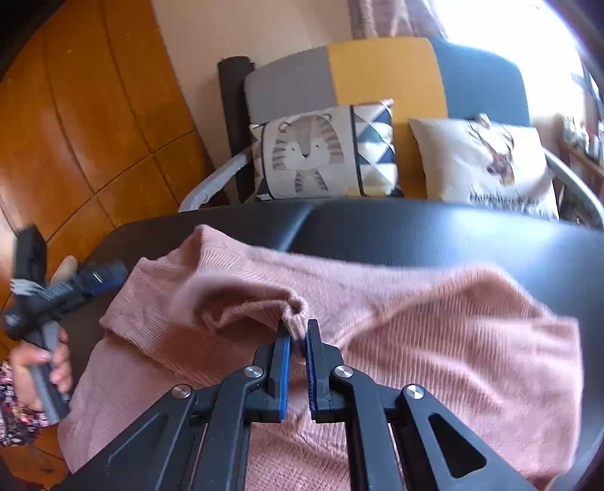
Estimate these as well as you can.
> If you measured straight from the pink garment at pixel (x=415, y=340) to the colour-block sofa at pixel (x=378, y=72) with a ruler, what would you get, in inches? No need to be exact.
32 in
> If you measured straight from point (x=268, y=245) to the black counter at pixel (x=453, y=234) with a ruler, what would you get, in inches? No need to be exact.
9 in
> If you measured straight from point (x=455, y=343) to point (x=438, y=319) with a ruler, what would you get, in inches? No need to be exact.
1 in
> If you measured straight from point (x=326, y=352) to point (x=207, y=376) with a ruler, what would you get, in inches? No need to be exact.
5 in
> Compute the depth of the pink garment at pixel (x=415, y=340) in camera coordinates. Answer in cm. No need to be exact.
14 cm
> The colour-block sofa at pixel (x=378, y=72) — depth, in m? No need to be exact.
0.53 m
